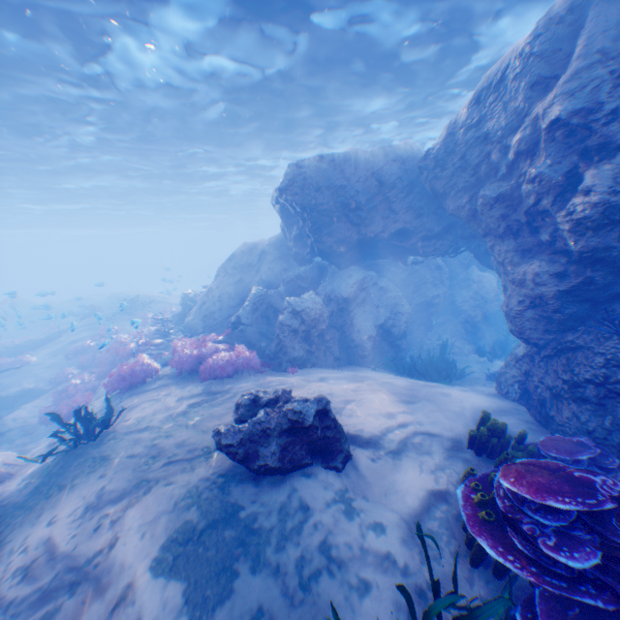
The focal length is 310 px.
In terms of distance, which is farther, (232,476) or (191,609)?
(232,476)

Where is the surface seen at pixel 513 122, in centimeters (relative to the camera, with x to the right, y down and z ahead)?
(465, -428, 707)

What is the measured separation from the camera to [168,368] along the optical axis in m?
10.8

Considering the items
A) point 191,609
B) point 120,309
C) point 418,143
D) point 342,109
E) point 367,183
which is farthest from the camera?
point 120,309

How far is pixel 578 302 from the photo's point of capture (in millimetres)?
6316

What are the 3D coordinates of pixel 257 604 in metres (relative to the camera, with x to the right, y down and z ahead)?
(-0.58, 3.22, 3.39)

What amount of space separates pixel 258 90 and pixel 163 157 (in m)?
10.7

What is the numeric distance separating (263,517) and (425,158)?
1006cm

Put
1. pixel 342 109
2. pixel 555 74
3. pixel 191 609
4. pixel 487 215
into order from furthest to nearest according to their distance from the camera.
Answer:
pixel 342 109 > pixel 487 215 > pixel 555 74 > pixel 191 609

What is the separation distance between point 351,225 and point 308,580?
31.2 ft

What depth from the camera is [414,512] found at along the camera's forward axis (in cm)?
443

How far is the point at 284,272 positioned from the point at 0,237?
6940 cm

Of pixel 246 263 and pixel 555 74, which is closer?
pixel 555 74

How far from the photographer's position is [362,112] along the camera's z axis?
654 inches

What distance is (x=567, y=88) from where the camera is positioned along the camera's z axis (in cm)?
570

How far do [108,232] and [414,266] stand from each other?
6407cm

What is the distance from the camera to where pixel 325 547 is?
12.8ft

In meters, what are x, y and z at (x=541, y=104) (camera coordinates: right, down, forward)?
(4.73, -4.22, 6.35)

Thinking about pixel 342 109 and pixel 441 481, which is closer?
pixel 441 481

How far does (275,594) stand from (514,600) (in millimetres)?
2812

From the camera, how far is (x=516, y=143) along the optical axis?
691 cm

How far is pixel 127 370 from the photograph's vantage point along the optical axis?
972 cm

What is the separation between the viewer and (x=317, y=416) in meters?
4.81
